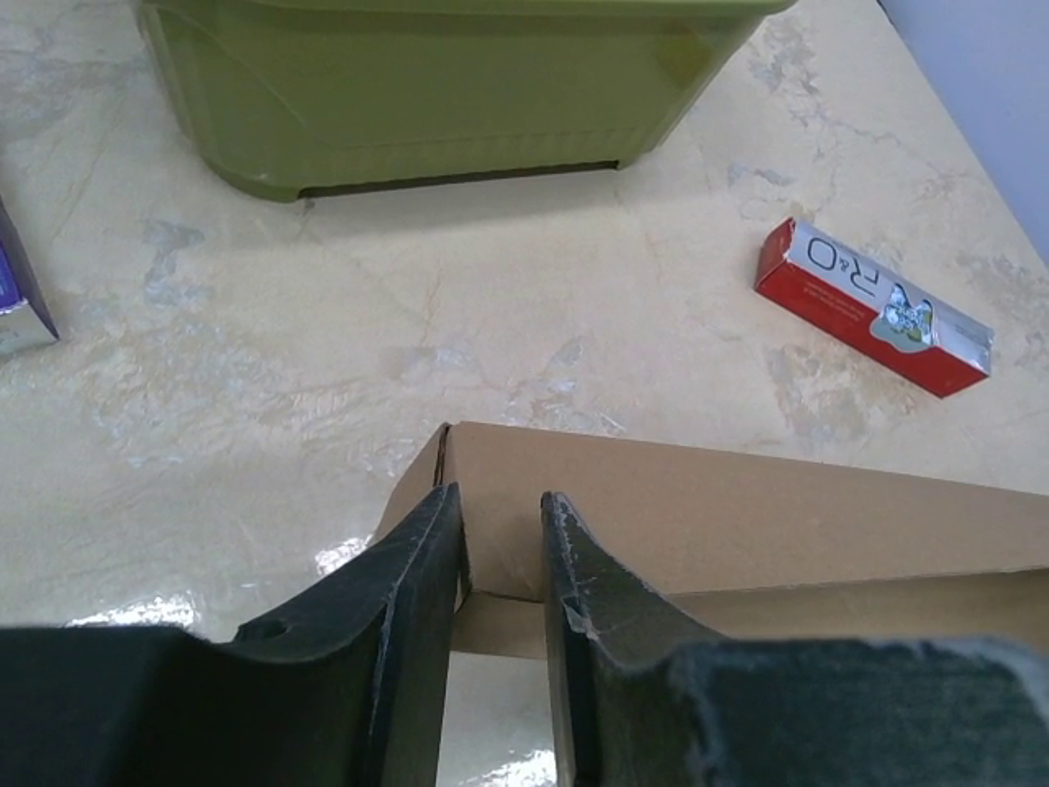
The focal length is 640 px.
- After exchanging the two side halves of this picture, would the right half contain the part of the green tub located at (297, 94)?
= yes
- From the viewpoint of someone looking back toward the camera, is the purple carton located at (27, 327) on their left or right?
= right
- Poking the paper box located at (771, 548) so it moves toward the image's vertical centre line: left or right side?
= right
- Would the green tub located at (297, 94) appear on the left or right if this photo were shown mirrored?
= right
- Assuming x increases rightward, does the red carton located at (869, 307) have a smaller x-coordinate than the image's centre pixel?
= no
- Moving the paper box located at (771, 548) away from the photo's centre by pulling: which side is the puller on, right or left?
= right
